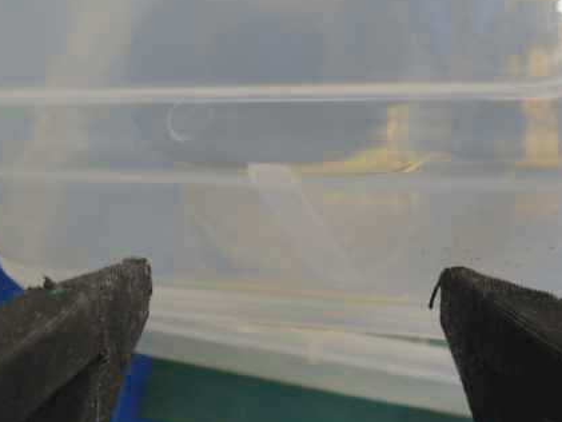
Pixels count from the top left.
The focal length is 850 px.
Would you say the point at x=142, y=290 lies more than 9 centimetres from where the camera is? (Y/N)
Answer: Y.
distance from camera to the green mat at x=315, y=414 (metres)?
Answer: About 0.291 metres.
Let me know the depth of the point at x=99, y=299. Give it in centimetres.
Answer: About 13.5 centimetres.
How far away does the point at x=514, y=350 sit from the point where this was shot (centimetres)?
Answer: About 12.2 centimetres.
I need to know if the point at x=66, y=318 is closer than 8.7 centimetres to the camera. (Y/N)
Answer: N.
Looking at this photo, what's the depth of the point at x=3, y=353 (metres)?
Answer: About 0.105 metres.
